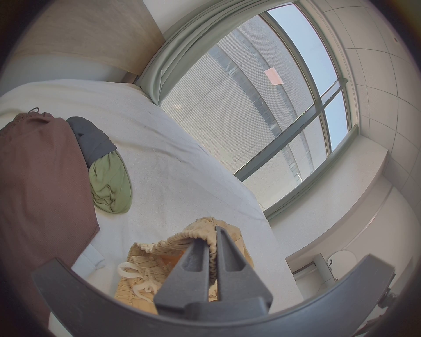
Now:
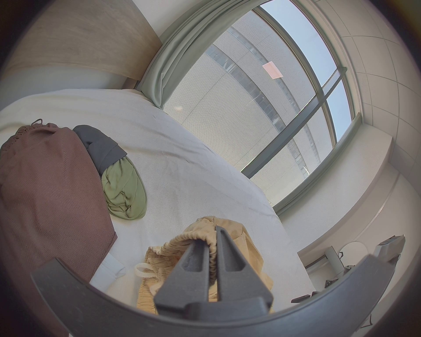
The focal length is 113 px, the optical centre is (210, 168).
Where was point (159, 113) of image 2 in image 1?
[155, 109]
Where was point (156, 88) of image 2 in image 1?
[155, 84]
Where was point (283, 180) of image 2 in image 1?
[275, 185]
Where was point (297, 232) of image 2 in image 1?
[286, 238]
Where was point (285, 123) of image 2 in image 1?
[282, 129]
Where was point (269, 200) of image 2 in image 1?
[261, 204]
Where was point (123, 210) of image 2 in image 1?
[108, 203]
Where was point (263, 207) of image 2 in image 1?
[253, 211]
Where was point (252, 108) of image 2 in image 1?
[249, 111]
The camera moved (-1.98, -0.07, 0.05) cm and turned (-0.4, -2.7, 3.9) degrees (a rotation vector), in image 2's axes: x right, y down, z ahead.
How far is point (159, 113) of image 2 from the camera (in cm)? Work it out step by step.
Same point in image 1: (155, 109)
Lens distortion: too large to triangulate
Depth ~ 78.8 cm
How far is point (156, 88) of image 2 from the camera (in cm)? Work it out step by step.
Same point in image 1: (155, 84)
Lens distortion: too large to triangulate
Depth ~ 76.7 cm
